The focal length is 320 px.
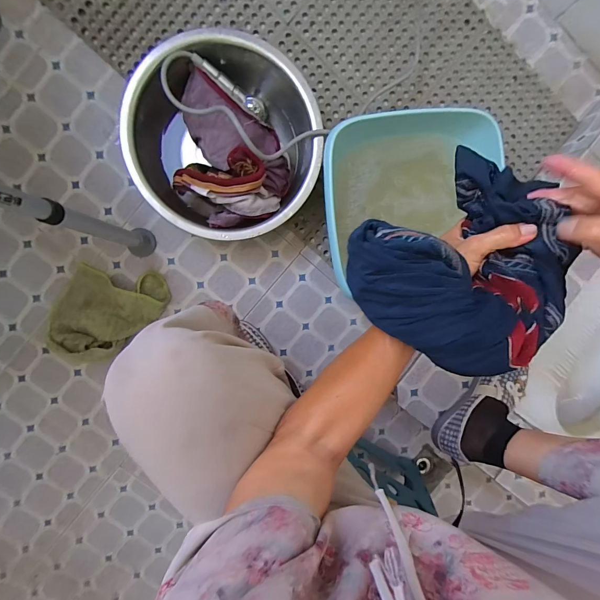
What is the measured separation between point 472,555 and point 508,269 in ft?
0.840

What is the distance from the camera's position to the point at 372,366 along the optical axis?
329mm

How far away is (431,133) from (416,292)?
1.488 ft

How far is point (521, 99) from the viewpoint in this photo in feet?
2.227

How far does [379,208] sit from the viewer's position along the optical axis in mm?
617

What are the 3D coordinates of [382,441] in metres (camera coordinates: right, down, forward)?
(0.192, 0.329, 0.726)

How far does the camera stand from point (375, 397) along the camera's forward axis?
327mm

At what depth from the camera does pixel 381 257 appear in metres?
0.284

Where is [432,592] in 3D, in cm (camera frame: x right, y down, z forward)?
(9.1, 20.1, 21.1)

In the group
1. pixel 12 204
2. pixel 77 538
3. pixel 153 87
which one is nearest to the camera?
pixel 12 204

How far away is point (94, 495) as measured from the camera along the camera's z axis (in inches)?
27.49

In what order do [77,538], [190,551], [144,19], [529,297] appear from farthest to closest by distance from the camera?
[77,538], [144,19], [529,297], [190,551]

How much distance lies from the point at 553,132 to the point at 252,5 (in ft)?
2.210

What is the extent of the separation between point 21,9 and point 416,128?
0.769 meters

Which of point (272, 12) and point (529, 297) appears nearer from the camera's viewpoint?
point (529, 297)

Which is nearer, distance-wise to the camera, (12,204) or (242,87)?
(12,204)

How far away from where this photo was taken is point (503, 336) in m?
0.286

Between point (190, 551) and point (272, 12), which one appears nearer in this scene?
point (190, 551)

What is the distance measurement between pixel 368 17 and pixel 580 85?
47.8cm

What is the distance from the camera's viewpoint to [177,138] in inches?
24.72

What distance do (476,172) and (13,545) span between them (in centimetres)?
114.6

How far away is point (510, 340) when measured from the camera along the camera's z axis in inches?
11.41

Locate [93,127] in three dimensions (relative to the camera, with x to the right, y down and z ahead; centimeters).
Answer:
(-40.1, -33.4, 63.1)
